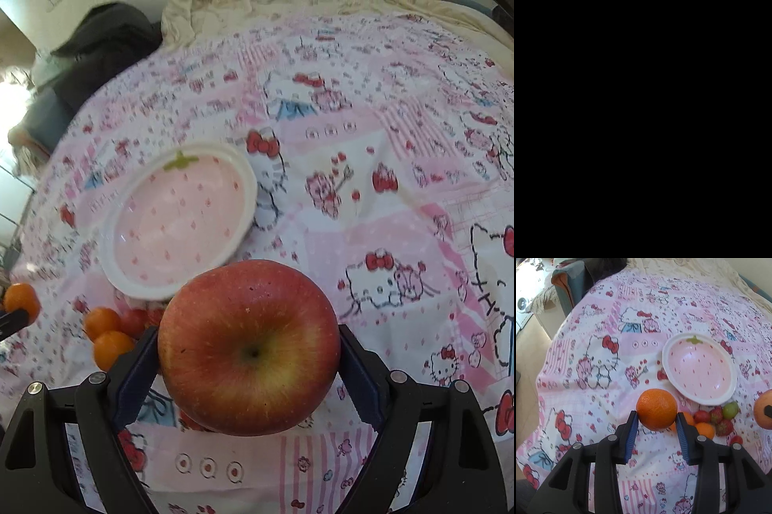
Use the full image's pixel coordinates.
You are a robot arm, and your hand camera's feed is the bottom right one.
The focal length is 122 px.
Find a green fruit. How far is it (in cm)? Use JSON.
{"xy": [730, 409], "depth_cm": 20.7}
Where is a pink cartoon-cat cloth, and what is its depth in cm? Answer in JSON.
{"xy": [600, 368], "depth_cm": 23.6}
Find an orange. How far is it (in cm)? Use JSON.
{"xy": [656, 409], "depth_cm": 10.7}
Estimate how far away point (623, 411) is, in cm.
20.0
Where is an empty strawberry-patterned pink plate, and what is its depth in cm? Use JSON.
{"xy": [697, 396], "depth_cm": 24.3}
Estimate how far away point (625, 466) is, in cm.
16.8
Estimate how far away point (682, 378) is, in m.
0.266
